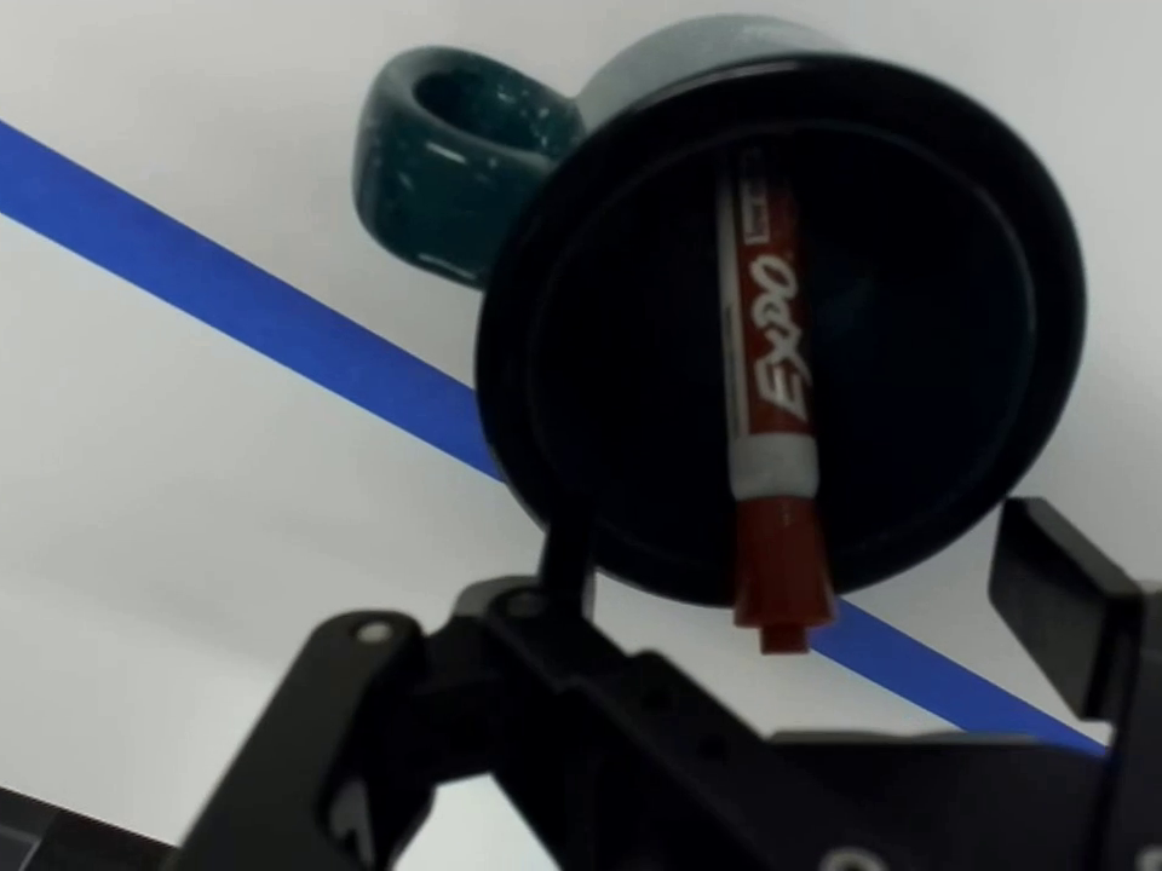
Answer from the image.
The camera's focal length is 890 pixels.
[request] How wide must the gripper open to fit around the reddish-brown marker?
[reply] 1.5 centimeters
[request] How far off is the mug from whoever took this picture?
[reply] 14.1 centimeters
[request] how long the reddish-brown marker is?
[reply] 9.5 centimeters
